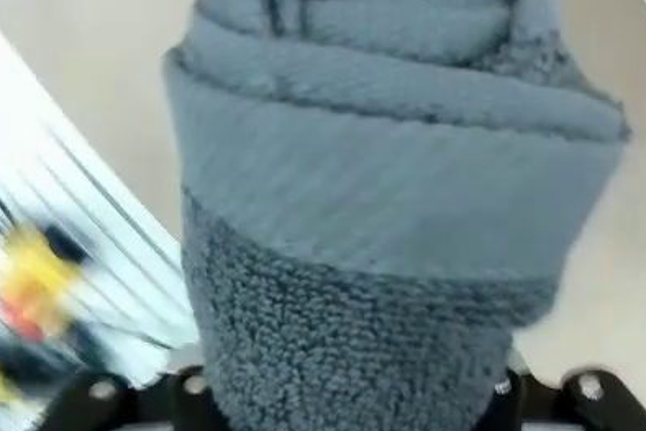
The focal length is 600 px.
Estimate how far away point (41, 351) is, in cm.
55.9
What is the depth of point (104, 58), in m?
0.315
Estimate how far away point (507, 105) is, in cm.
7.4
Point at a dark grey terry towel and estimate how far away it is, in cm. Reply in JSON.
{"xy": [400, 145], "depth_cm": 7.2}
